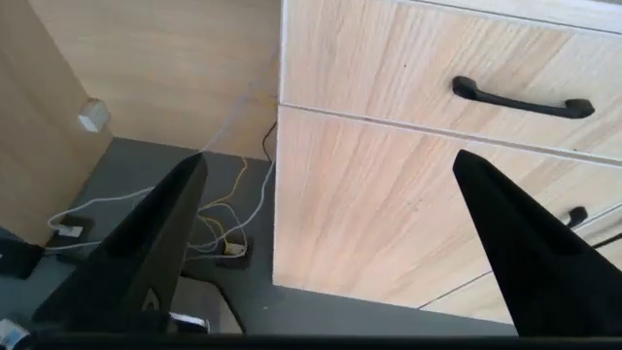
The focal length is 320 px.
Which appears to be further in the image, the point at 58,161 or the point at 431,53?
the point at 58,161

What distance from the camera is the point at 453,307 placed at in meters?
1.02

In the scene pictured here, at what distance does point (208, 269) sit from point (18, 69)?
0.81m

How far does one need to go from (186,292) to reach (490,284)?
91.6 centimetres

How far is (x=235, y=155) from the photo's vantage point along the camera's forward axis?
1.37 m

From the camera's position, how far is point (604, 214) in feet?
1.54

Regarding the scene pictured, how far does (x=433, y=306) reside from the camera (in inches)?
40.84

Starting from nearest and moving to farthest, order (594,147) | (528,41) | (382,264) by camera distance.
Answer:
1. (528,41)
2. (594,147)
3. (382,264)

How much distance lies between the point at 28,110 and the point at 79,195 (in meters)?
0.39

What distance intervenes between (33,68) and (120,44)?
25.7cm

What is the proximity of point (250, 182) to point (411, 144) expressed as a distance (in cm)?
101.2

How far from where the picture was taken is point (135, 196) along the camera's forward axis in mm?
1232

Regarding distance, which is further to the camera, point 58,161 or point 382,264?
point 58,161

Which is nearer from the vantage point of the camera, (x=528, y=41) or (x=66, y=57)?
(x=528, y=41)

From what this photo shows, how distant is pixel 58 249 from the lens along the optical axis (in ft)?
3.65

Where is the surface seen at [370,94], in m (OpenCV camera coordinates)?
(0.057, -0.074, 0.306)

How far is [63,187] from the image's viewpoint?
1.13m

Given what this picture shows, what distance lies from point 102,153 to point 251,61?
2.622 ft

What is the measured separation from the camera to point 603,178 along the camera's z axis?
0.39 metres

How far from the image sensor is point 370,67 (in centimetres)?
27.8

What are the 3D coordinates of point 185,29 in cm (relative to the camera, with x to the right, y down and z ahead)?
(-34.9, -39.9, 89.3)

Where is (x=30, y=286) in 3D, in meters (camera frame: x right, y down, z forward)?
(-0.924, 0.374, 1.058)

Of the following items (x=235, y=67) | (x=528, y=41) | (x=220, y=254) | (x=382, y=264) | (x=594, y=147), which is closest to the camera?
(x=528, y=41)
